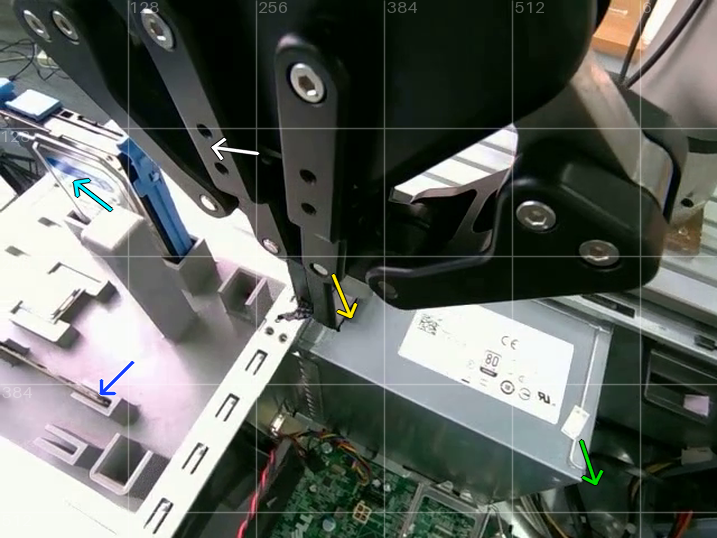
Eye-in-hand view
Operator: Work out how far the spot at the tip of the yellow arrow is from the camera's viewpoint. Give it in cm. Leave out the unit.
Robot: 22.1
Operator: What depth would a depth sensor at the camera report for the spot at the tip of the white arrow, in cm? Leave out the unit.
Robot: 8.7
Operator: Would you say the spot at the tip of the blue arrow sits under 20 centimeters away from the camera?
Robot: no
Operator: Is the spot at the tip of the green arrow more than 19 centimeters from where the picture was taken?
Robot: yes
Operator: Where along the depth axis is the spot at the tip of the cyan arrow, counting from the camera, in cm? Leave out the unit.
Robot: 32.6
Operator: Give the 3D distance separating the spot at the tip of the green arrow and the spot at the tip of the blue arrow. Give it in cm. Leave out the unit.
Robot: 37.1
